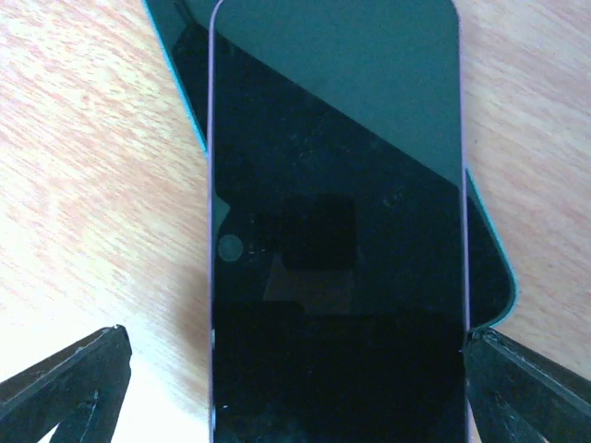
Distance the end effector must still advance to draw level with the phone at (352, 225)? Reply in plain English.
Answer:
Only counting the approach direction, the phone at (352, 225) is forward of the fingertip plane by 0.02 m.
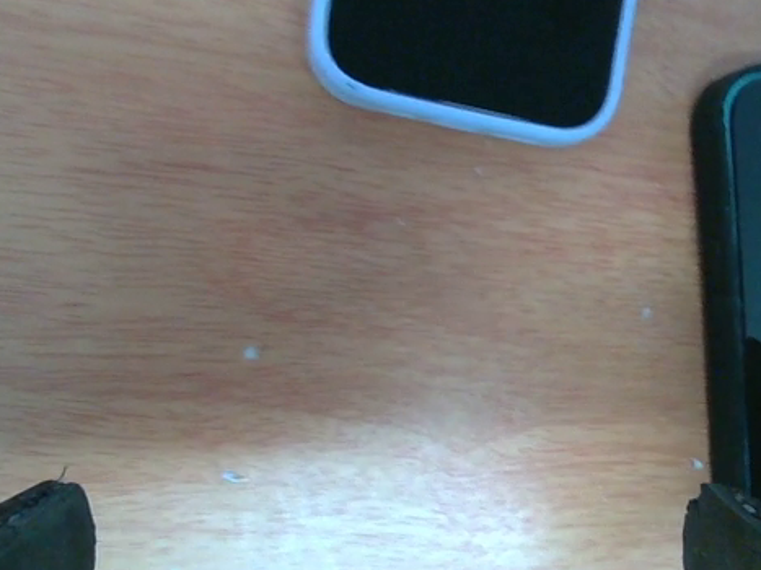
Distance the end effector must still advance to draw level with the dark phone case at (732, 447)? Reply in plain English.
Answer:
Only counting the approach direction, the dark phone case at (732, 447) is forward of the fingertip plane by 0.07 m.
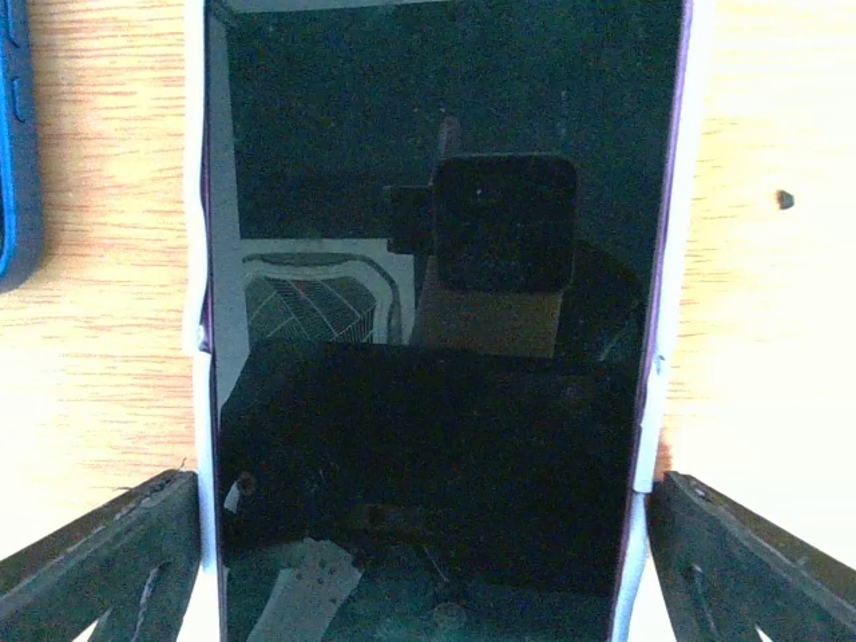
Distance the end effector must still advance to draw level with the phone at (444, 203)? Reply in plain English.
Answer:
Only counting the approach direction, the phone at (444, 203) is forward of the fingertip plane by 0.01 m.
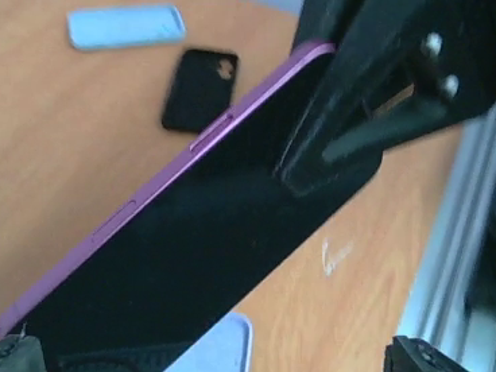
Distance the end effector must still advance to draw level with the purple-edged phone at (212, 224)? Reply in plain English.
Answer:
Only counting the approach direction, the purple-edged phone at (212, 224) is forward of the fingertip plane by 0.08 m.
